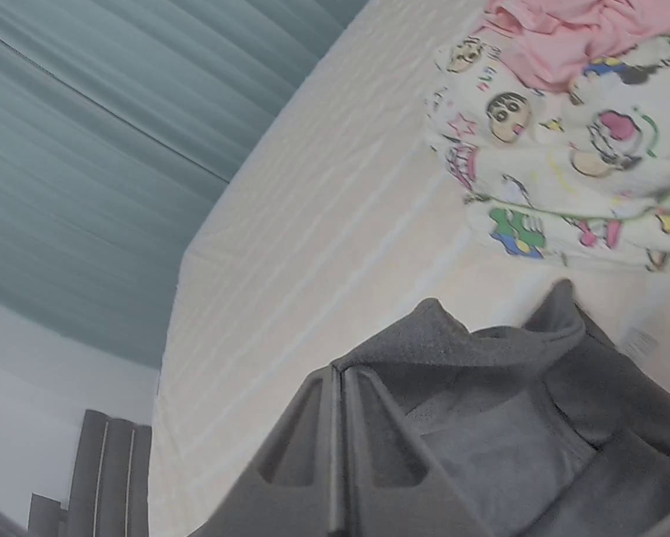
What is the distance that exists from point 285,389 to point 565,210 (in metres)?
0.356

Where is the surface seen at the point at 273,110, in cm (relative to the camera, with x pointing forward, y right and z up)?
(133.6, -30.5, 76.5)

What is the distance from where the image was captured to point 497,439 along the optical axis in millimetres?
166

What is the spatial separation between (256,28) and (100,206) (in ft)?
3.987

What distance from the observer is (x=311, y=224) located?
49.6 cm

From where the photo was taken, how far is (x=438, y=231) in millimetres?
294

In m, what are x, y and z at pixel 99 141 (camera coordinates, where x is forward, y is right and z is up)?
(1.158, -1.167, 0.571)

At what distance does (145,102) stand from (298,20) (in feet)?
2.714

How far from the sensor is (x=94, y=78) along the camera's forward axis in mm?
980

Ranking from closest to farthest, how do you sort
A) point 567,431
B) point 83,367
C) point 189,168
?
point 567,431 → point 189,168 → point 83,367

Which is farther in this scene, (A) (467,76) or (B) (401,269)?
(B) (401,269)

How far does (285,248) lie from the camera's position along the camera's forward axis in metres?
0.533

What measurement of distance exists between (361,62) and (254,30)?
84.1cm

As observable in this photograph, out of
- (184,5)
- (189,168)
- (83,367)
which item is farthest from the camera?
(83,367)

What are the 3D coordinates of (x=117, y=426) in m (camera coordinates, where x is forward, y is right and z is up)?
(1.664, -1.409, -1.095)

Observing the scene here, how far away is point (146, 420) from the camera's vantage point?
1.845 m

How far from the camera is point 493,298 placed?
0.228 metres

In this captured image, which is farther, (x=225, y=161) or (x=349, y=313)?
(x=225, y=161)

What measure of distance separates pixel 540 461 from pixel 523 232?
0.474 ft

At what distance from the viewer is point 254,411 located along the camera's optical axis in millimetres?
409

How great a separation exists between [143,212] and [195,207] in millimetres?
295

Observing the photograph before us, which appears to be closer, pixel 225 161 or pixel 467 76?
pixel 467 76

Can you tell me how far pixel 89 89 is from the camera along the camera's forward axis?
997 millimetres
